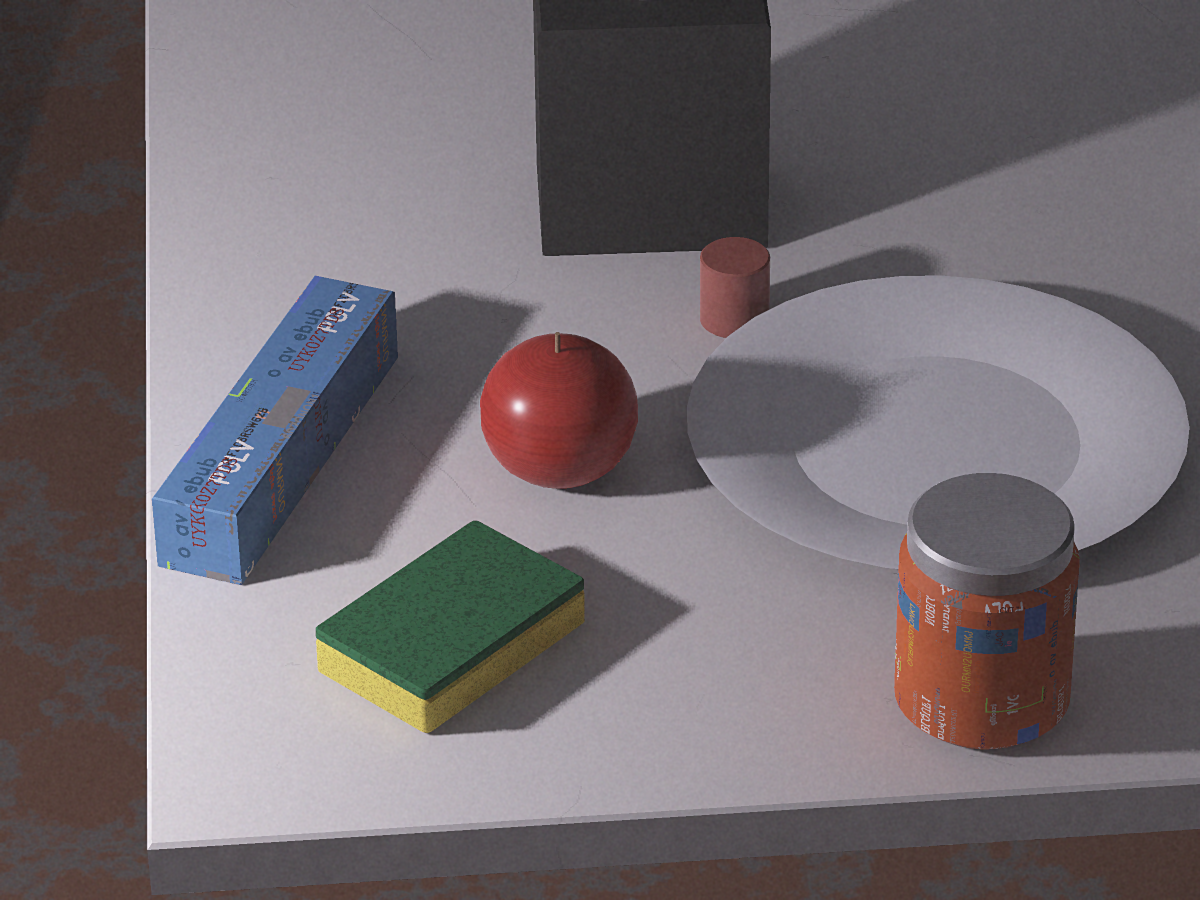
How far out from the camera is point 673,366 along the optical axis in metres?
2.202

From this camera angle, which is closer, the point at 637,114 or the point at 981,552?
the point at 981,552

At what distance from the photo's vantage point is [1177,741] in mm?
1971

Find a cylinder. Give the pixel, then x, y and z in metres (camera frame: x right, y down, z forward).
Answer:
(733,284), at (0.065, -0.081, 2.199)

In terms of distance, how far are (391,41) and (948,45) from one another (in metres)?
0.303

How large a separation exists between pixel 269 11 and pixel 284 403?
0.426 metres

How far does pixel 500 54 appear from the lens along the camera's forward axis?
7.993ft

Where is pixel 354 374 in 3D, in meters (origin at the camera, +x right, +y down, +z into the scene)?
(-0.118, -0.036, 2.154)

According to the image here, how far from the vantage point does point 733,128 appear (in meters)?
2.237

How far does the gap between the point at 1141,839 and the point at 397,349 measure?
3.325ft

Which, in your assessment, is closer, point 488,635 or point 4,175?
point 488,635

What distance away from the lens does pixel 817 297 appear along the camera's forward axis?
221.8 cm

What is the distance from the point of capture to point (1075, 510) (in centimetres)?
208.8

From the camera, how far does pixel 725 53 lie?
221.1 cm

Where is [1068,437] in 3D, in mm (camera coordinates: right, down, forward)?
(224, -6, 2145)

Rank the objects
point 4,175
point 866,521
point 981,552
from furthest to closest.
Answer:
point 4,175, point 866,521, point 981,552

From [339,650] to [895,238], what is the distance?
0.444m

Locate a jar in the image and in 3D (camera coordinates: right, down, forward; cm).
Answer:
[986, 611], at (16.5, 6.9, 191.5)

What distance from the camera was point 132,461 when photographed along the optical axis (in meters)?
3.405
